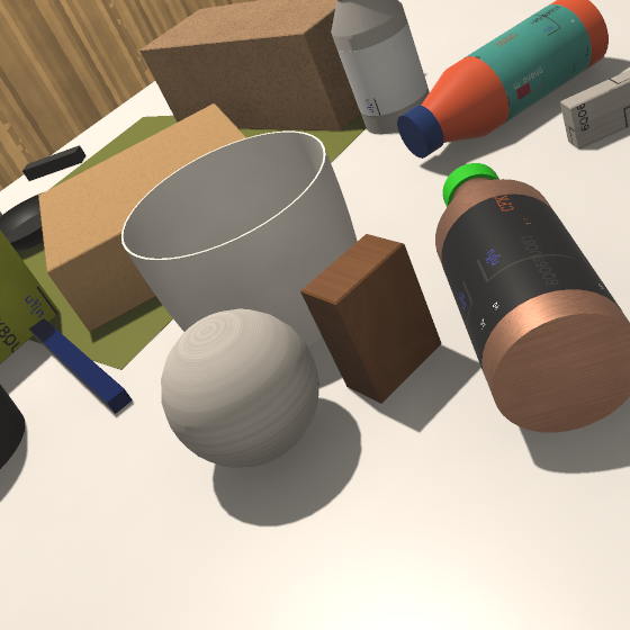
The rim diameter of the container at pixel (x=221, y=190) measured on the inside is 113 mm.
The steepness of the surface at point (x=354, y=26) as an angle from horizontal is 59°.
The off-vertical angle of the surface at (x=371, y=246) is 90°.
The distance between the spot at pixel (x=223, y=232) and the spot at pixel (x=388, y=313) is 170 mm.
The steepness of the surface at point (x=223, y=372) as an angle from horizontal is 37°.
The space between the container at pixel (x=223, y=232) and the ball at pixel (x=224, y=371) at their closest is 18 mm.
